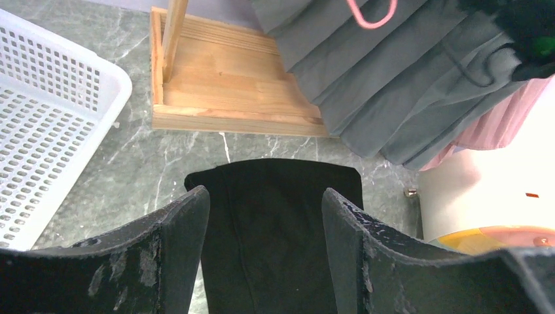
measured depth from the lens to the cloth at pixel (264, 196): 51.4 centimeters
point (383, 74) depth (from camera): 41.1 centimeters
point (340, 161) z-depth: 64.2 centimeters
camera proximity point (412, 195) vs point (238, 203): Point (238, 203)
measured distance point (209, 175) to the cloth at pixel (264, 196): 10.7 centimeters
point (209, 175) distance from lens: 48.3 centimeters
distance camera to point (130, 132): 46.4 centimeters
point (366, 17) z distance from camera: 41.0 centimeters
